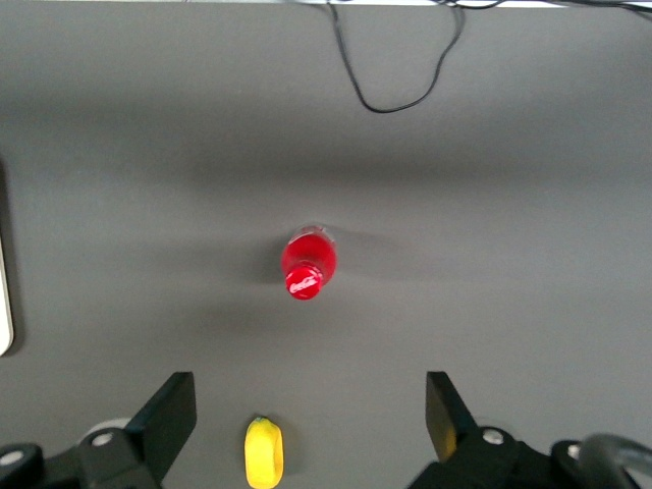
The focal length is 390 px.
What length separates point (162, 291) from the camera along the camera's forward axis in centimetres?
48.1

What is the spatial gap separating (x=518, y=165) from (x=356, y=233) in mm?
209

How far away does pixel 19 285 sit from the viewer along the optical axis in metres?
0.478

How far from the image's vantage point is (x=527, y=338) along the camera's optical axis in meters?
0.498

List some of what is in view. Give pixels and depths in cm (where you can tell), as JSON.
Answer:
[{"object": "black cable", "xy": [382, 110]}, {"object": "yellow lemon", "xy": [262, 450], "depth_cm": 46.9}]

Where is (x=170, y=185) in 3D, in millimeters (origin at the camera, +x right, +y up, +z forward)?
(-189, 70, 461)

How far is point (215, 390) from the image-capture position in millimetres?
502

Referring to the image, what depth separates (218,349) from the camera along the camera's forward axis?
0.493m

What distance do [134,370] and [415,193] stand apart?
415 mm

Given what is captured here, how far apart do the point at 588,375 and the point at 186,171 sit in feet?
1.864

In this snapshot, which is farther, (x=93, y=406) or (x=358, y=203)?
(x=93, y=406)

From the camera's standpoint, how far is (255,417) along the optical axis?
508 millimetres

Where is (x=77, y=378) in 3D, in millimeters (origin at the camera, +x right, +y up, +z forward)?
(-323, -171, 497)

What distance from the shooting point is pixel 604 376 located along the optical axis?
0.508 m

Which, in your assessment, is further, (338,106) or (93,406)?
(93,406)

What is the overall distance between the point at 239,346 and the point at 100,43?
387 mm

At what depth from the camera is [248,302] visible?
19.08 inches
